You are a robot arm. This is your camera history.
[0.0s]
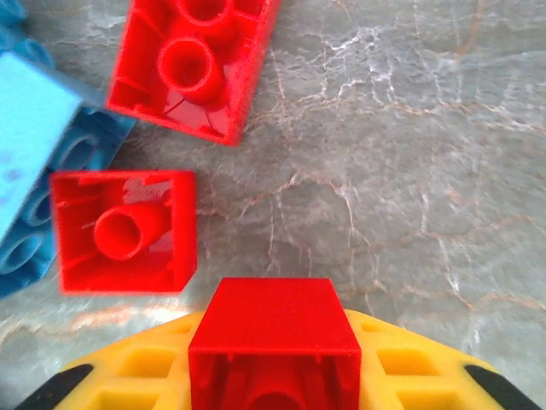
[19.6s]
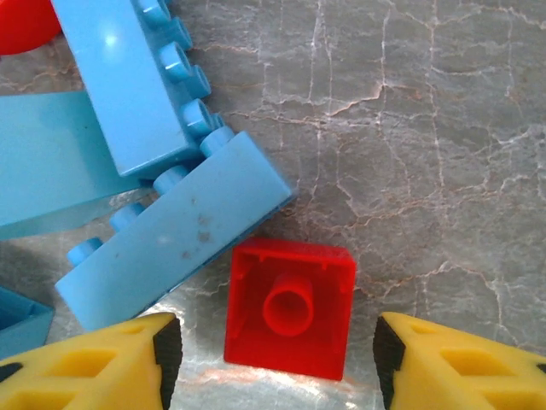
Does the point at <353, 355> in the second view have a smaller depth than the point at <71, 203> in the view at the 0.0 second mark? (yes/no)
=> No
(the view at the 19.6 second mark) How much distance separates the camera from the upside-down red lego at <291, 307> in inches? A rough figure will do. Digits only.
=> 4
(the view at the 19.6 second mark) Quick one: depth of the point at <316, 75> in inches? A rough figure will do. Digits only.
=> 4
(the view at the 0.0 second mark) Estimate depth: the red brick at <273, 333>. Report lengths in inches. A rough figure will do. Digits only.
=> 3
